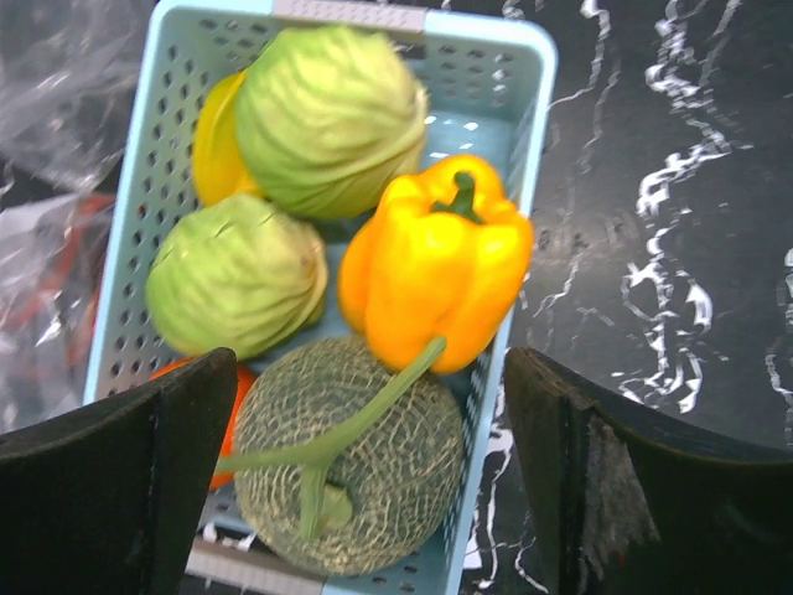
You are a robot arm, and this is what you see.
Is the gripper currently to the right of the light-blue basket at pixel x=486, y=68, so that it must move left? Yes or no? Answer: no
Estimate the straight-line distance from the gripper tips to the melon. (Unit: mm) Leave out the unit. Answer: 82
